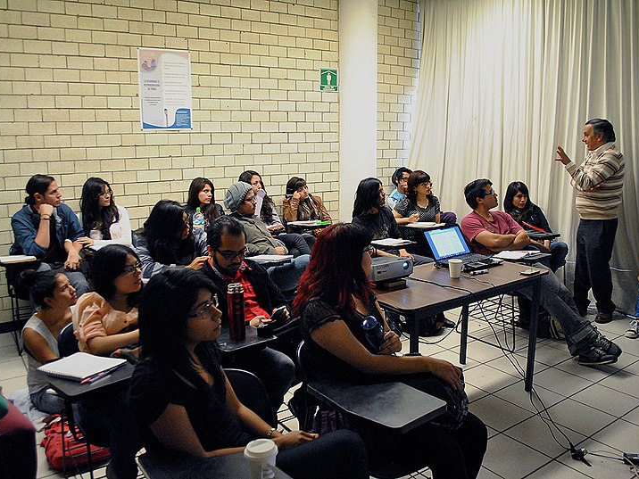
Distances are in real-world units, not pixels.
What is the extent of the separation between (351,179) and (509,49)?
2301 millimetres

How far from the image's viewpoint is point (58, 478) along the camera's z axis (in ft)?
9.04

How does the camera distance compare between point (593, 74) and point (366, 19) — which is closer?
point (593, 74)

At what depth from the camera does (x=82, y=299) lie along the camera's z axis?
2.69m

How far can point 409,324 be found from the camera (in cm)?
284

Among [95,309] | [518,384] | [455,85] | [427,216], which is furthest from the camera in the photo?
[455,85]

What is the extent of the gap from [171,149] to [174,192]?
44 cm

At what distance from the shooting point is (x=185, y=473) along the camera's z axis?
5.09ft

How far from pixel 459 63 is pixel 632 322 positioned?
3.59 metres

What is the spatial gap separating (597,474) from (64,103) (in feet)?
16.4

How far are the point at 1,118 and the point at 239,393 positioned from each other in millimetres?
3975

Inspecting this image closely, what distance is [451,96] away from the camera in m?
6.89

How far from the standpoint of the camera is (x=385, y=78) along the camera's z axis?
23.3 feet

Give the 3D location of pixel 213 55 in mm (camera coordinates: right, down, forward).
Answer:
(-1114, -1937, 5830)

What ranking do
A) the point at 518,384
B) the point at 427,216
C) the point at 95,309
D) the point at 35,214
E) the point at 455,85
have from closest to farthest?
the point at 95,309
the point at 518,384
the point at 35,214
the point at 427,216
the point at 455,85

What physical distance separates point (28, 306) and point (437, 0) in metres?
5.85

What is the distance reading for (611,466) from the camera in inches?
111

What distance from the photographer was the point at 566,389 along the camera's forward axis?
3726mm

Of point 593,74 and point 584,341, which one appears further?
point 593,74

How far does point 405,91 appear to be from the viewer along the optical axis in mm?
7319

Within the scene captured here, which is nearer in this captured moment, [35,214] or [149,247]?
[149,247]

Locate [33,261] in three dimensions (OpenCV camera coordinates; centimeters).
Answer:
(-225, 18, 435)

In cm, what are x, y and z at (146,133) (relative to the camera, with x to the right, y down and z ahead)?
(-172, -106, 551)
